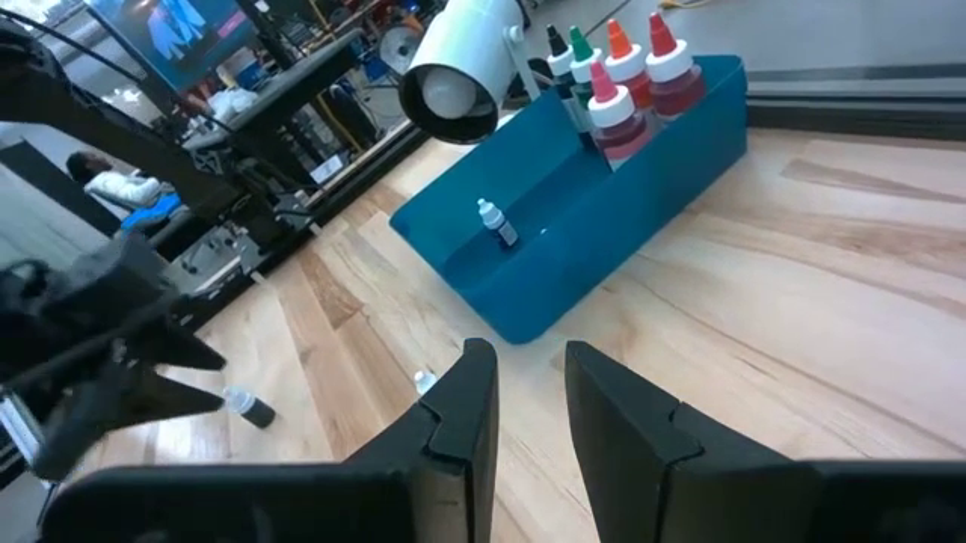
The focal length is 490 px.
Input: If you pull the red nozzle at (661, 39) toward the centre of the photo, on which side of it are you, left or right?
Output: left
Input: Would you agree or disagree with calling it a mistake to say the red nozzle is right of the gripper from the camera's view?
Output: disagree
Input: If the camera pans left, does the small bottle at (679, 89) leave the frame later or earlier than whatever is at the centre right now?
Output: earlier
Input: From the camera's perspective, should a hand pushing the small bottle at (679, 89) sideways toward the gripper start on its right or left side?
Output: right
